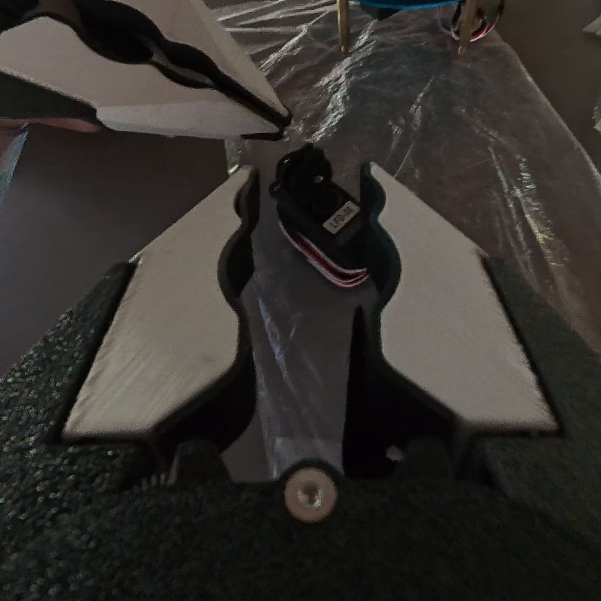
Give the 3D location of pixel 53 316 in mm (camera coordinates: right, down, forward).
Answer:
(-114, 4, 213)

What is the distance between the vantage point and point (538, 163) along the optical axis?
0.671ft

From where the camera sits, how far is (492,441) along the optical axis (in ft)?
0.21

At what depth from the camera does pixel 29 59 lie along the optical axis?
0.14 metres

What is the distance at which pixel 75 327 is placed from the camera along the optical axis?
82mm

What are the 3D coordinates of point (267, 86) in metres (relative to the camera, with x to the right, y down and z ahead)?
(-0.012, -0.081, 0.152)

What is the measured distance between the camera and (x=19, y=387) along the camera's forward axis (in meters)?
0.07

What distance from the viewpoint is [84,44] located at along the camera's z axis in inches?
5.53

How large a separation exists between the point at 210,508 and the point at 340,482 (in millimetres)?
15

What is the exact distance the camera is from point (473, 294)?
8.5 cm

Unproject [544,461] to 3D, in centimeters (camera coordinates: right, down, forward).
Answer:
(3.2, 2.0, 6.3)

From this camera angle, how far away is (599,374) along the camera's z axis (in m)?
0.07

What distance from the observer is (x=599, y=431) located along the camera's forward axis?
6.5 centimetres
